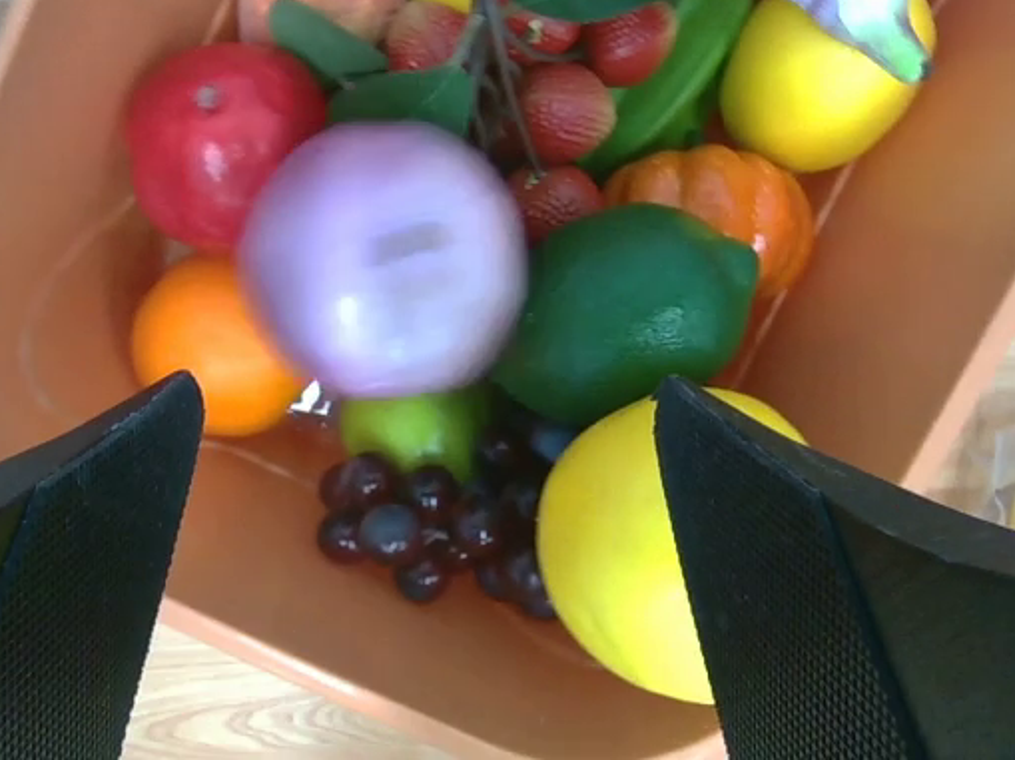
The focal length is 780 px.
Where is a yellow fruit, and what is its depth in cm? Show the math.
Pixel: (605, 535)
Edge pixels: (586, 430), (636, 684)
Span in the image = √((636 − 586)² + (684 − 430)²) = 259 px
Actual span ≈ 6.4 cm
Depth = focal length × actual span ÷ span in the image = 780 × 6.4 ÷ 259 = 19.3 cm
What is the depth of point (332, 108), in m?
0.255
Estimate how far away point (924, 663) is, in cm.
6.8
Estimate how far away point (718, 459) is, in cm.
11.5
